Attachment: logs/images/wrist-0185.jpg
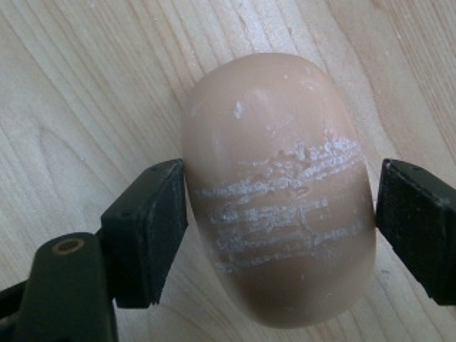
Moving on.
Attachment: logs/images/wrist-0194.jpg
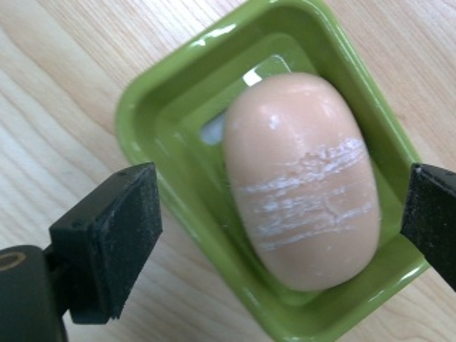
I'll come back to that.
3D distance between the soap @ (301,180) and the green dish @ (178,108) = 6.0 centimeters
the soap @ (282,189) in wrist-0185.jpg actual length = 7.5 centimeters
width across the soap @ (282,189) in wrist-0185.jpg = 4.9 centimeters
